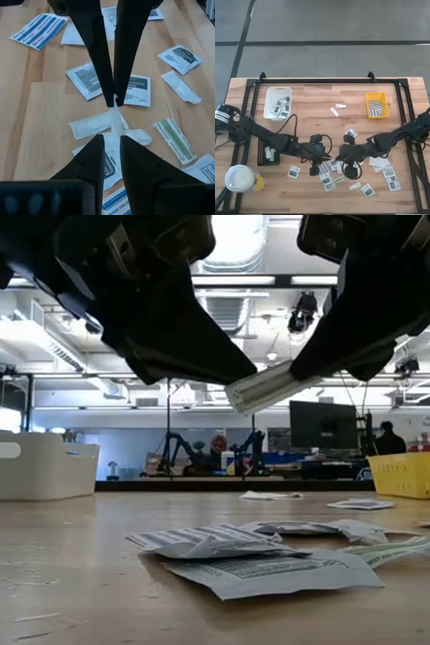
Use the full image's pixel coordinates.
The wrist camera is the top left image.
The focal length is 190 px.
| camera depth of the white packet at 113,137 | 0.209 m. |
